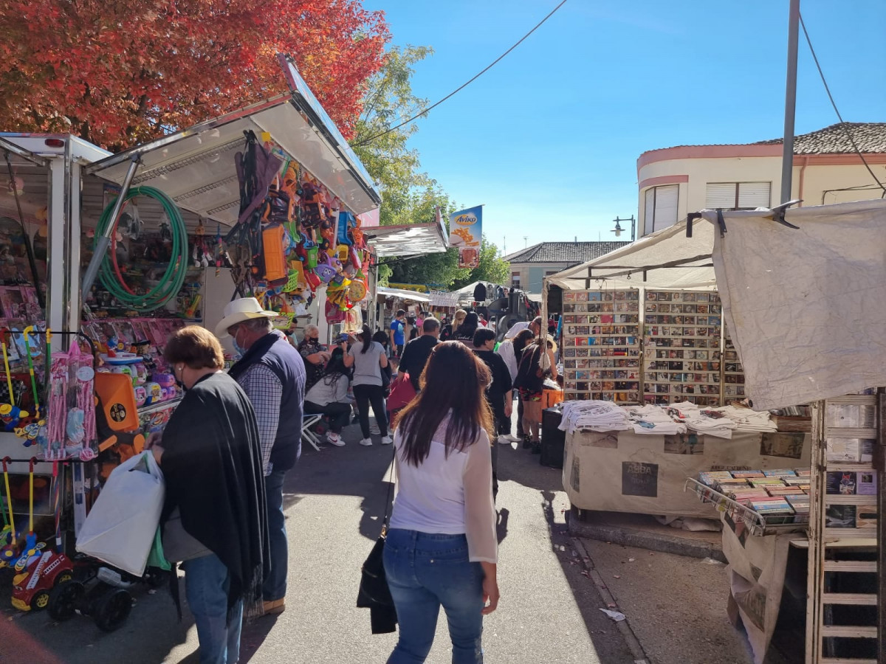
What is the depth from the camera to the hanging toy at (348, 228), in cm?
675.0
